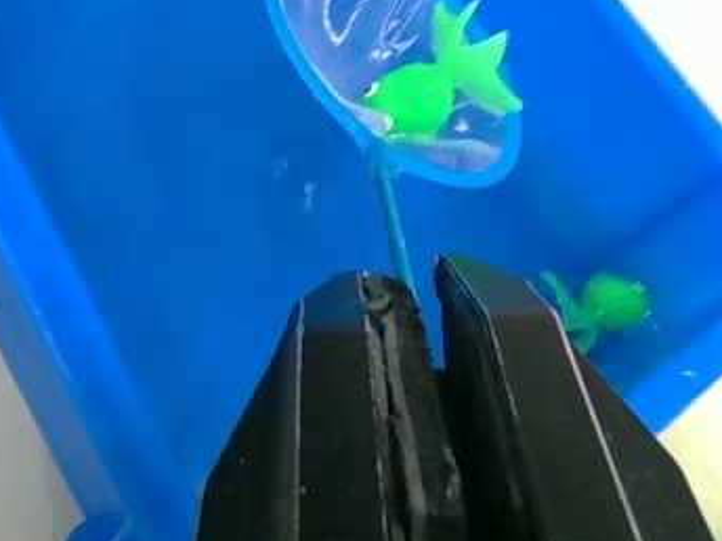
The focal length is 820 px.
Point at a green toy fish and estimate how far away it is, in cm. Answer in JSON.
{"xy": [418, 95], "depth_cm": 19.7}
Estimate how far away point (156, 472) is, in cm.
13.0
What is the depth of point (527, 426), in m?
0.062
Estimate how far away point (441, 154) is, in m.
0.189
